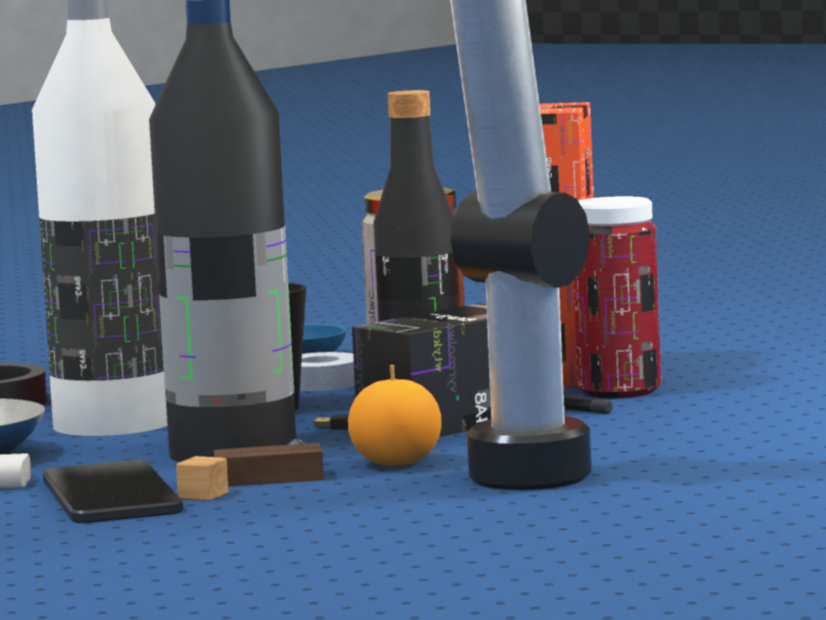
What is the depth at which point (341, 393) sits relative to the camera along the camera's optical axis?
7.503ft

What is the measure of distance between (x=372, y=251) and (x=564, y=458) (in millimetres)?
420

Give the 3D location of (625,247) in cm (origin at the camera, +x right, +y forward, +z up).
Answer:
(15.4, 219.2, 4.5)

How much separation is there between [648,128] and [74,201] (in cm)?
220.5

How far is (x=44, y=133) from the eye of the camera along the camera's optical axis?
2.148 meters

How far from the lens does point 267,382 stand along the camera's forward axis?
2041 mm

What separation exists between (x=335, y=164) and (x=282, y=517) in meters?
2.140

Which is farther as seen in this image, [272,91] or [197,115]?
[272,91]

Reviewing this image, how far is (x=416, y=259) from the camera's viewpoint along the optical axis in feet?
7.120

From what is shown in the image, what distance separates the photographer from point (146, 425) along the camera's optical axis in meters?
2.174

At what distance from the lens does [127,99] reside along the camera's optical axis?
214.3cm

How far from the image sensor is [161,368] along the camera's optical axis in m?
2.182

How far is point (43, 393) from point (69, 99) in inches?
10.72

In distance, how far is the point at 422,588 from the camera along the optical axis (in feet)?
5.488

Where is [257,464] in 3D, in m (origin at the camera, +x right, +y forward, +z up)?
(-0.101, 1.968, -0.101)

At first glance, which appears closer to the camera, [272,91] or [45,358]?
[45,358]

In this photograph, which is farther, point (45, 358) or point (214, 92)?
point (45, 358)
